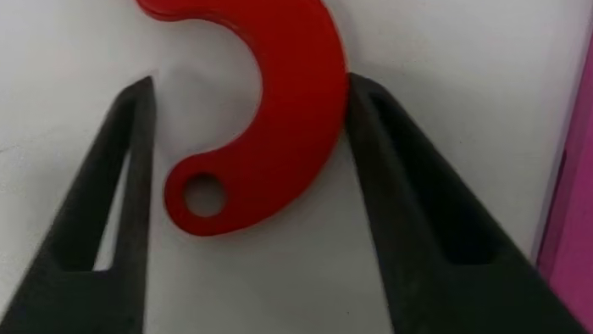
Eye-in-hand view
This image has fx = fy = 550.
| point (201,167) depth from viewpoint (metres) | 0.12 |
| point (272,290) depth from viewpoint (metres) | 0.13 |
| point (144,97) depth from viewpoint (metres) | 0.11 |
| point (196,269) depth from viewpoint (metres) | 0.12 |
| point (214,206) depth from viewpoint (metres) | 0.12 |
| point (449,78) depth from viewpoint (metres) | 0.13 |
